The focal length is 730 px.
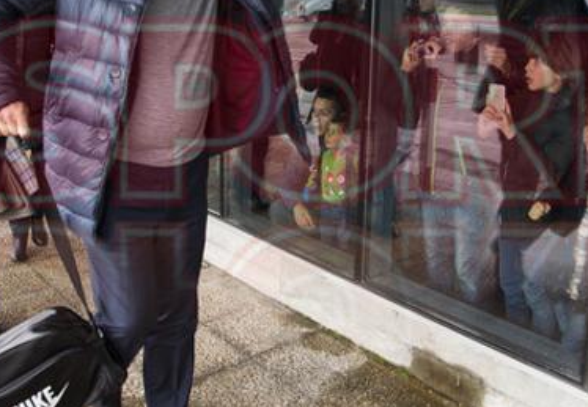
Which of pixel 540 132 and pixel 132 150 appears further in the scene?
pixel 540 132

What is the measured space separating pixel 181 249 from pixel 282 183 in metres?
1.94

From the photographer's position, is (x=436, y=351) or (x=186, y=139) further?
(x=436, y=351)

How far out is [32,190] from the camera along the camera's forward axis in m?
2.80

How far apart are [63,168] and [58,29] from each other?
43 cm

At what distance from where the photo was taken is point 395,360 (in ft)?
10.9

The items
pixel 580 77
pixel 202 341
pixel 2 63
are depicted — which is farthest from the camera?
pixel 202 341

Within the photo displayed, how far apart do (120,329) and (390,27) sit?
6.50 ft

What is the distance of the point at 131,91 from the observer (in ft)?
7.27

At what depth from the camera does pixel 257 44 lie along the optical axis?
239 cm

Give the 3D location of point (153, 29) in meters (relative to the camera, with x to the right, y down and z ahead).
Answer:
(-0.42, -0.53, 2.19)

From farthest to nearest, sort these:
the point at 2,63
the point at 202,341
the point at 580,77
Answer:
the point at 202,341
the point at 580,77
the point at 2,63

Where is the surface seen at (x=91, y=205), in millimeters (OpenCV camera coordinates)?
(-611, 2, 2249)

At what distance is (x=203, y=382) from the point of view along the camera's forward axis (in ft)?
10.4

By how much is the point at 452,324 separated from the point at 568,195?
744 millimetres

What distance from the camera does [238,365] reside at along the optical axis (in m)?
3.32

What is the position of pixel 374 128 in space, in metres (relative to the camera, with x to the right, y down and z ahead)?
(0.41, -0.38, 3.68)

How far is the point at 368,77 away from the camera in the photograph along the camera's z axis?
3607 mm

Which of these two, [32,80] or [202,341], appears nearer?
[32,80]

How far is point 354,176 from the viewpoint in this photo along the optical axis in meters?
3.84

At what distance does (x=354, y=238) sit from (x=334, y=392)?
87cm

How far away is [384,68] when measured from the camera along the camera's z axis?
3.59 m

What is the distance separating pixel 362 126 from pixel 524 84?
851 mm
